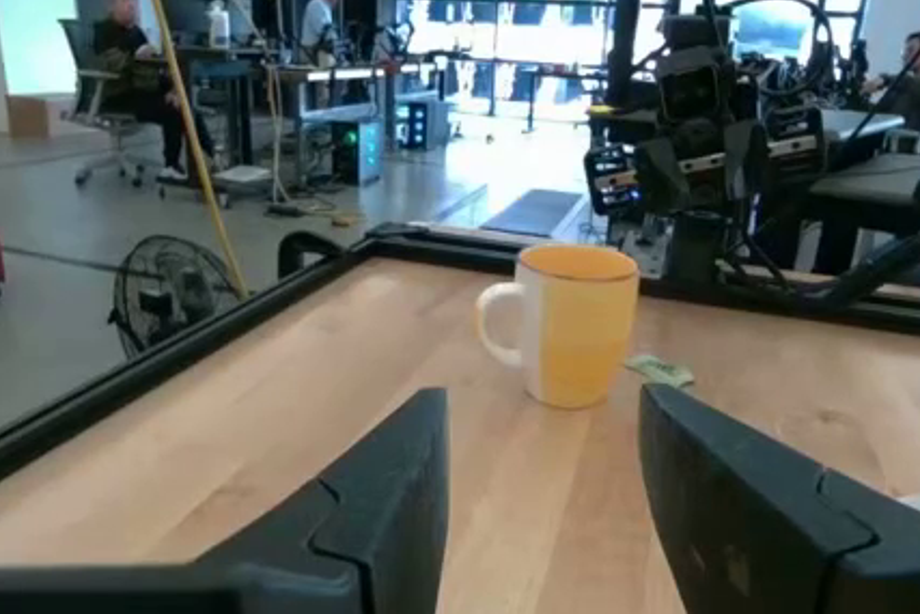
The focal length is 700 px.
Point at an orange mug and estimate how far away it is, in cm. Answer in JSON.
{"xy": [572, 289], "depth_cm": 46.0}
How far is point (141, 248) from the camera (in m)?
1.837
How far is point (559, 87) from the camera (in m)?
5.056
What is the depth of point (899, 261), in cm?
67.9
